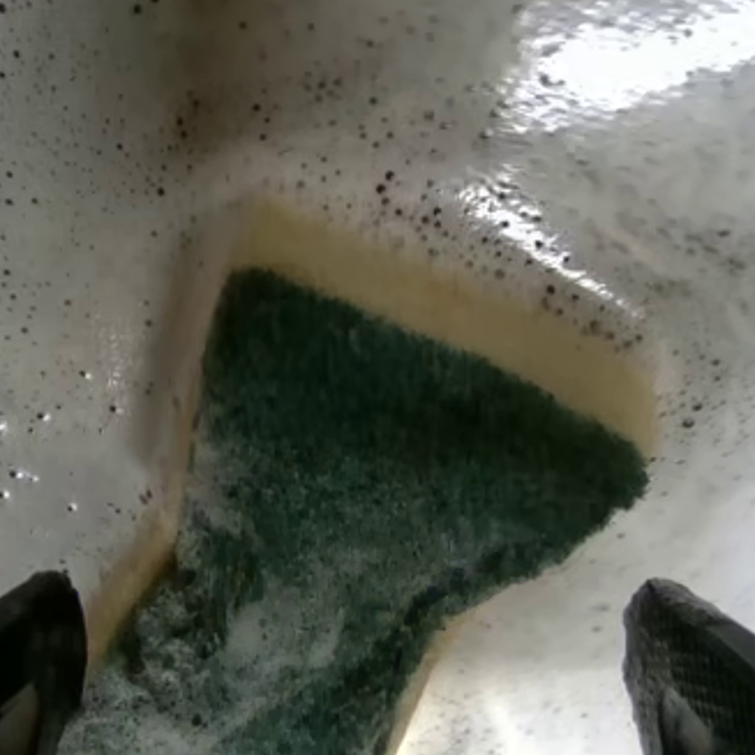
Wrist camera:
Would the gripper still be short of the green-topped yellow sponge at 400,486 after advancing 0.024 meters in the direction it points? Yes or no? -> No
